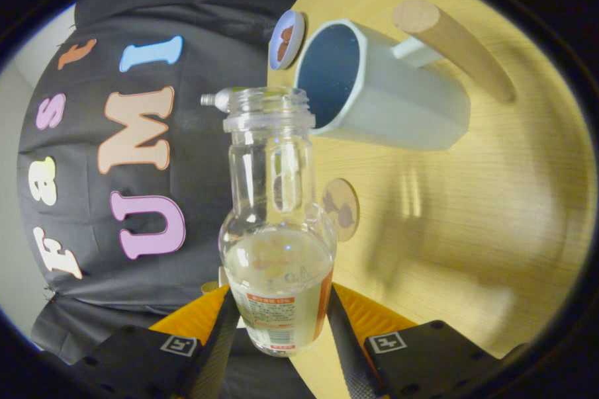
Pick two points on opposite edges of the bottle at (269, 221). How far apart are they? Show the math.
Real size ≈ 5.3 cm
Edges: (224, 221), (331, 221)
Size in pixels = 331 - 224 = 107 px
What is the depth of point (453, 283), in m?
0.12
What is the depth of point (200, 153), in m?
0.68
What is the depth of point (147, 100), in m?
0.57
